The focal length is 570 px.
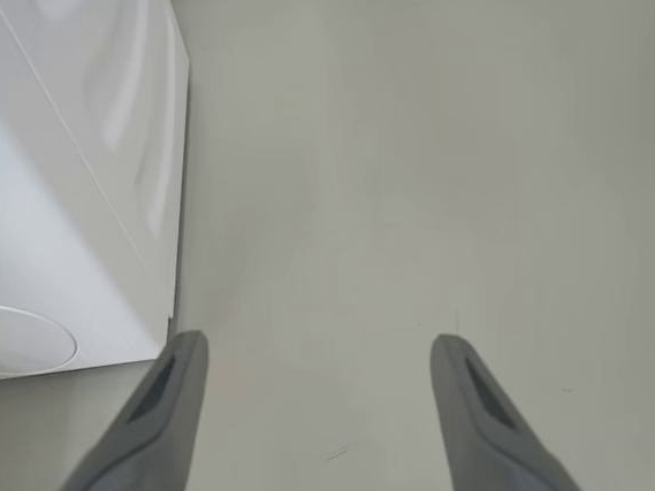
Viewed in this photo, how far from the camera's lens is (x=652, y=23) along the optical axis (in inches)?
25.13

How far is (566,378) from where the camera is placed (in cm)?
40.3

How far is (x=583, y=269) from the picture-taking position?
457mm

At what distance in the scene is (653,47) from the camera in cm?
61.3

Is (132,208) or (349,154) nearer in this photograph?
(132,208)

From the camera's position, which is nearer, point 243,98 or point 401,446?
point 401,446

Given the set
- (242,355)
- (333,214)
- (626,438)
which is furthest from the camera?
(333,214)

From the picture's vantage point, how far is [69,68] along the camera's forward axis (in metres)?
0.322

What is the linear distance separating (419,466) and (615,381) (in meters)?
0.150

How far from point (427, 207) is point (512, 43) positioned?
10.35 inches

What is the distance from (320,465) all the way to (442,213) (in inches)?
9.57

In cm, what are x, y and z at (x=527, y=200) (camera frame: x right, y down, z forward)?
(17.7, -3.9, 50.5)

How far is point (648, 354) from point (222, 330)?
31.9 centimetres

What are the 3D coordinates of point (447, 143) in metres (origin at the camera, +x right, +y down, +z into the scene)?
(0.118, -0.100, 0.561)

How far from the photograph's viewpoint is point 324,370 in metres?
0.428

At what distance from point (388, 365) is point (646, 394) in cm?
17.6

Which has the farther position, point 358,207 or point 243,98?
point 243,98

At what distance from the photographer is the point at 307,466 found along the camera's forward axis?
38.6cm

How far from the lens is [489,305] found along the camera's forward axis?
0.447 m

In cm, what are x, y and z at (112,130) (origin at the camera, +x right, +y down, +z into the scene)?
(-14.5, -7.8, 37.9)

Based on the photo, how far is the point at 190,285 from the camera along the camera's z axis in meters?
0.491

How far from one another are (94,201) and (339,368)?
0.213 meters

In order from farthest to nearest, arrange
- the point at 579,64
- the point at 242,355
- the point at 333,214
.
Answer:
the point at 579,64 > the point at 333,214 > the point at 242,355
